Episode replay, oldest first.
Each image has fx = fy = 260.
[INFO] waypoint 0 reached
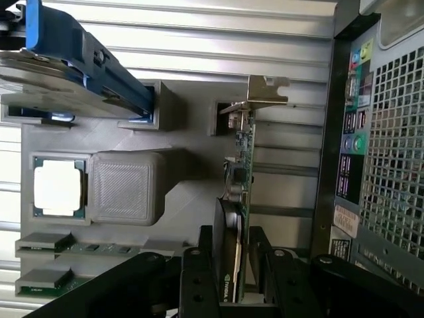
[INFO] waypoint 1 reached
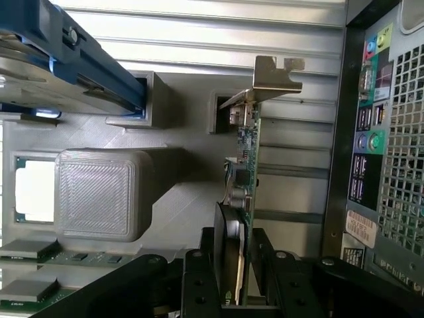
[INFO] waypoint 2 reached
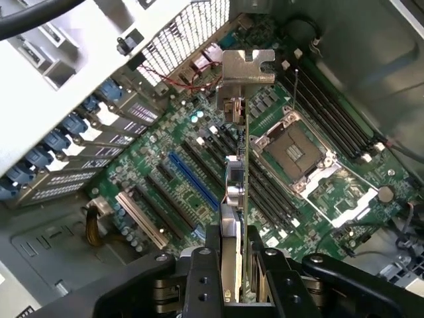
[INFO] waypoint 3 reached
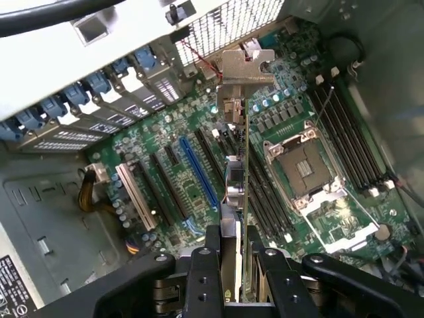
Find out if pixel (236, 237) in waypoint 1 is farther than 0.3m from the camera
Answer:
no
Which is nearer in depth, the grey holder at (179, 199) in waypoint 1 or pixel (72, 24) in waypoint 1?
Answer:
pixel (72, 24) in waypoint 1
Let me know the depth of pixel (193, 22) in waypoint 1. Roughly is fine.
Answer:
around 0.22m
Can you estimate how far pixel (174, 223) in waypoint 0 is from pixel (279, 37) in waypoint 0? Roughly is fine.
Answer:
around 0.20m
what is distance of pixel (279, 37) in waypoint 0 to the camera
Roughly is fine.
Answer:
around 0.24m
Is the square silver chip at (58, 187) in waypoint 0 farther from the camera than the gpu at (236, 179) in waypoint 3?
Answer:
yes
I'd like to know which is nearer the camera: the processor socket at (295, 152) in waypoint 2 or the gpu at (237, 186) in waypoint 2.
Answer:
the gpu
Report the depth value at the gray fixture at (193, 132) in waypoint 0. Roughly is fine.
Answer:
around 0.24m
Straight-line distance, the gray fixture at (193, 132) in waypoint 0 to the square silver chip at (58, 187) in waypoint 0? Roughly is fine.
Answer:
around 0.13m
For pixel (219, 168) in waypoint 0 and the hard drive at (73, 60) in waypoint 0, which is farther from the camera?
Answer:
pixel (219, 168) in waypoint 0
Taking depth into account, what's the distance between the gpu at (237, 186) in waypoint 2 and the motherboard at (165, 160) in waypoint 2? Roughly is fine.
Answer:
around 0.19m
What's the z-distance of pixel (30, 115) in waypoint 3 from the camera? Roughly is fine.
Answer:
around 0.20m
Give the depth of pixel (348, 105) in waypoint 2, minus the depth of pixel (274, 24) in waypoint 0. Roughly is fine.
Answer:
0.08m
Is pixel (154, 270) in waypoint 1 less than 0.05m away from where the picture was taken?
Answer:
no
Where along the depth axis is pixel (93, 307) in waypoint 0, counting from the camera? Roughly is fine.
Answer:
around 0.07m
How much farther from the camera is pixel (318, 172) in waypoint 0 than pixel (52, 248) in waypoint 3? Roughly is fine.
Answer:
0.03m
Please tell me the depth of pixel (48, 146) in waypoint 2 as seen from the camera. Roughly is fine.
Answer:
around 0.22m
